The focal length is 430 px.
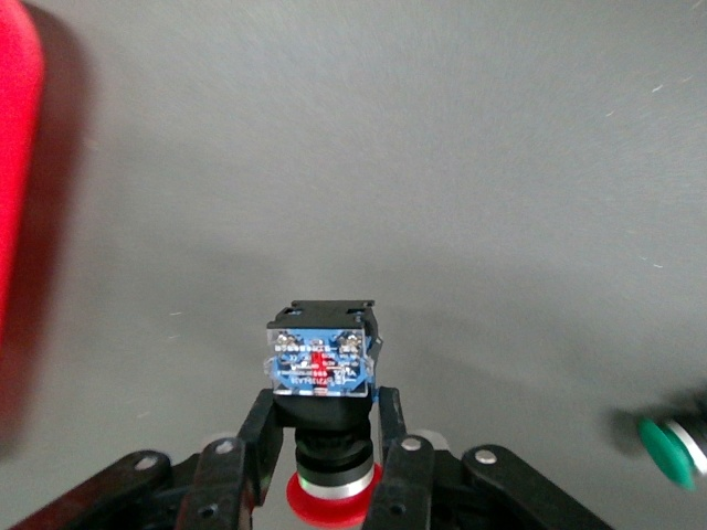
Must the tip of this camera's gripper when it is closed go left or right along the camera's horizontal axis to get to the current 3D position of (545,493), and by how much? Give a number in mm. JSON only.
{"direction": "right", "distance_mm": 53}

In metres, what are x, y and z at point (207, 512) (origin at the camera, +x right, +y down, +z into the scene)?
(-0.030, 0.049, 0.085)

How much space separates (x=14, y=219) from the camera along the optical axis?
248 millimetres

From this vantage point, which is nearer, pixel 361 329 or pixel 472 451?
pixel 472 451

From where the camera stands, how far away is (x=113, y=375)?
30.5 cm

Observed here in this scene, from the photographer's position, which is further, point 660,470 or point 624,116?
point 660,470

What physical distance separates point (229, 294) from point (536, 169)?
7.94 inches

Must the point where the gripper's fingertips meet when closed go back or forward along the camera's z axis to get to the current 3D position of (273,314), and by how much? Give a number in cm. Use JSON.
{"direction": "forward", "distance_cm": 11.5}

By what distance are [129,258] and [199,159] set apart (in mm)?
83

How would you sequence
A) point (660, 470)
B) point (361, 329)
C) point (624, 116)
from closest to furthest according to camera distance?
point (361, 329)
point (624, 116)
point (660, 470)

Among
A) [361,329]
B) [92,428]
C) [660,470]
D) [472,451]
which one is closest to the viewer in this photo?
[472,451]

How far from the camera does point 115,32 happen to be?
24.1 centimetres

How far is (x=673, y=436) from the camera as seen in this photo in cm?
24.7

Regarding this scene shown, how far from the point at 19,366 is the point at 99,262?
109 millimetres

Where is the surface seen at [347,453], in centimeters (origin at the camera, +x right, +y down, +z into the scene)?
(-0.3, 6.2, 14.4)

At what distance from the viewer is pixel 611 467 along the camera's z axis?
11.20 inches

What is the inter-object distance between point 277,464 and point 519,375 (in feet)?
0.60

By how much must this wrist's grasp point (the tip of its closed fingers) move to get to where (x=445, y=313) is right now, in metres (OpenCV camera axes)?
(0.066, -0.035, 0.103)

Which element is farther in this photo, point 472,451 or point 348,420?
point 348,420

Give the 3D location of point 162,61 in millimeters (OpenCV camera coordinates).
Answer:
(-111, -119, 243)

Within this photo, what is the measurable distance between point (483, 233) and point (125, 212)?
0.731 feet

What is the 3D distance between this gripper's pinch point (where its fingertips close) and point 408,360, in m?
0.12

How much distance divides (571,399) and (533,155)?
0.516 feet

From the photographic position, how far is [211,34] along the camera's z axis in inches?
9.33

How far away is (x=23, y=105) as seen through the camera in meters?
0.23

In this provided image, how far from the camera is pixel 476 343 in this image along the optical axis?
271 mm

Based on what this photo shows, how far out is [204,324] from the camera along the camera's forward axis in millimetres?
287
